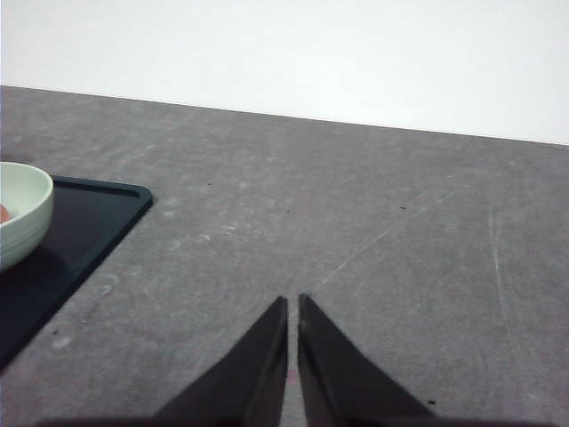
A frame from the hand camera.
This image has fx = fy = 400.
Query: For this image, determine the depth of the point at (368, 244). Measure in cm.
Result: 38.9 cm
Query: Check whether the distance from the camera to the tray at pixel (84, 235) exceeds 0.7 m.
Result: no
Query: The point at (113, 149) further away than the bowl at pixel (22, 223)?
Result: yes
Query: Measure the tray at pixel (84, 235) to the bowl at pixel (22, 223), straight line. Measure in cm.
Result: 8.2 cm
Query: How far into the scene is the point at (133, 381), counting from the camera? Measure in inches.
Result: 9.6 in
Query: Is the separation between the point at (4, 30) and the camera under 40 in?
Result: yes
